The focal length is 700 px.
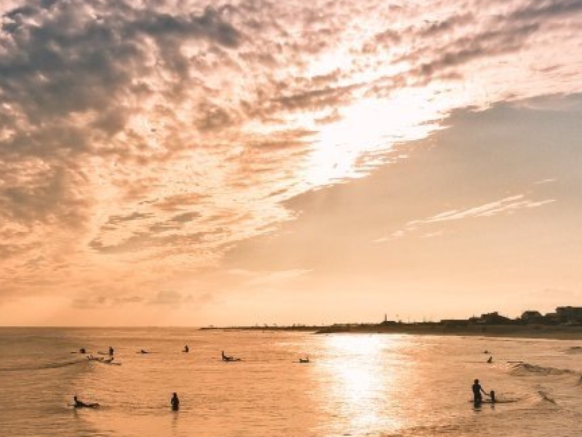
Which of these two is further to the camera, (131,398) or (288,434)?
(131,398)

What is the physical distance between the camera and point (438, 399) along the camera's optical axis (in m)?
47.0

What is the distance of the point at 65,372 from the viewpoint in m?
77.2

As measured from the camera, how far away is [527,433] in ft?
102

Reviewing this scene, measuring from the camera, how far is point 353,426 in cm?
3474

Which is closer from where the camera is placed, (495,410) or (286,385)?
(495,410)

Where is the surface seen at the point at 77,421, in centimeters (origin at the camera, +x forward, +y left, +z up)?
(3708, 1158, -1103)

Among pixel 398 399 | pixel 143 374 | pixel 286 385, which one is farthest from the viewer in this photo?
pixel 143 374

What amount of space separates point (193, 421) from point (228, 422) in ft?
6.47

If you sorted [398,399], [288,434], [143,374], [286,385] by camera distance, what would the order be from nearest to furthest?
[288,434] < [398,399] < [286,385] < [143,374]

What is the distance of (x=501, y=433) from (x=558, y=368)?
140 ft

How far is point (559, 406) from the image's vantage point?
40.4 m

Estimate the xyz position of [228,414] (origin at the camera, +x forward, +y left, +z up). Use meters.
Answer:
(39.89, 3.64, -11.40)

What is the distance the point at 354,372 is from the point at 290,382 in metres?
15.5

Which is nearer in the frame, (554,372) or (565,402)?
(565,402)

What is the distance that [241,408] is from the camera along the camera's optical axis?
4343 centimetres

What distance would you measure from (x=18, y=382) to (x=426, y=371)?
139 ft

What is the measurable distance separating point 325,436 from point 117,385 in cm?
3495

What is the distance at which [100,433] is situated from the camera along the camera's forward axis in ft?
107

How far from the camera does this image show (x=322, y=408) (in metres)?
43.3

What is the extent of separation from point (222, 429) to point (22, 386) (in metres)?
33.8

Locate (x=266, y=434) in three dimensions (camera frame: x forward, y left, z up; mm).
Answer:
(32001, 1168, -10080)

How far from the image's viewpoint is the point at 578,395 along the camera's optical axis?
45.8 metres
